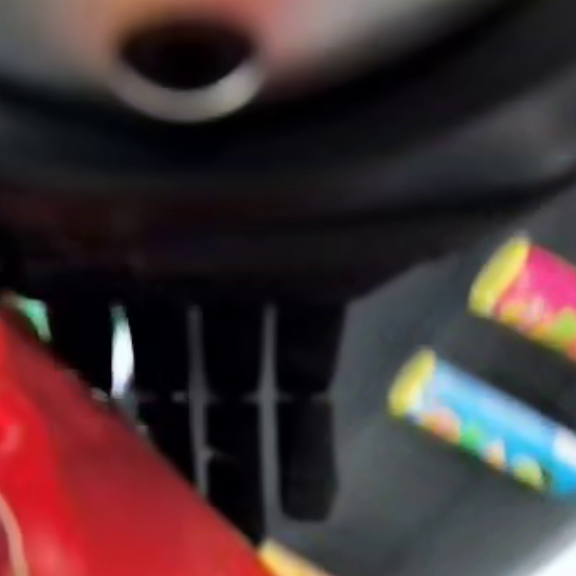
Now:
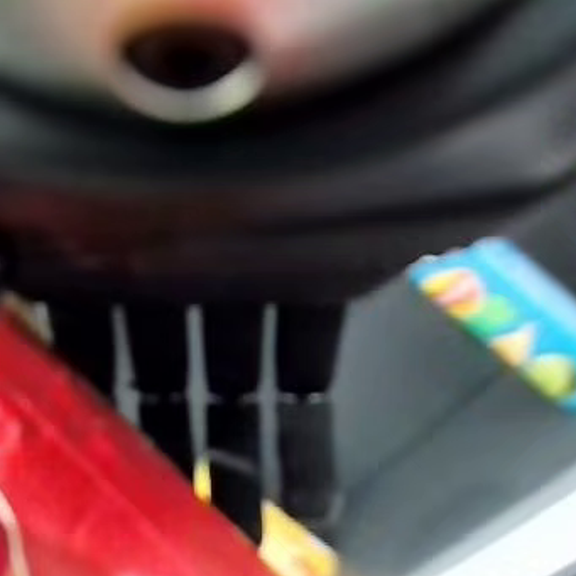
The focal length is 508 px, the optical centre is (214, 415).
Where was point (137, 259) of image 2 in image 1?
on the gripper
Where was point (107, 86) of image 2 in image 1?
on the gripper
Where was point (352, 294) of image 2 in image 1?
on the gripper
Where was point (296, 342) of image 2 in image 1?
on the gripper
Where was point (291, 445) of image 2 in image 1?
on the gripper
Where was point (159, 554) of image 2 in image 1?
moved
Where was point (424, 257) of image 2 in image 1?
on the gripper
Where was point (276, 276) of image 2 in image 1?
on the gripper
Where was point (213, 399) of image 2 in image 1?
on the gripper
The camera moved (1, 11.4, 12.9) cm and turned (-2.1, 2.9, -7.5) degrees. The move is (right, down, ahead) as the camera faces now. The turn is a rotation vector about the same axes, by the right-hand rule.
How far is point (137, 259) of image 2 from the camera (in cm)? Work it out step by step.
Match in image 1: it moves with the camera, so can't triangulate
Estimated depth ≈ 6.7 cm
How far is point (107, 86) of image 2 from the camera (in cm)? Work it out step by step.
Match in image 1: it moves with the camera, so can't triangulate
Estimated depth ≈ 4.4 cm
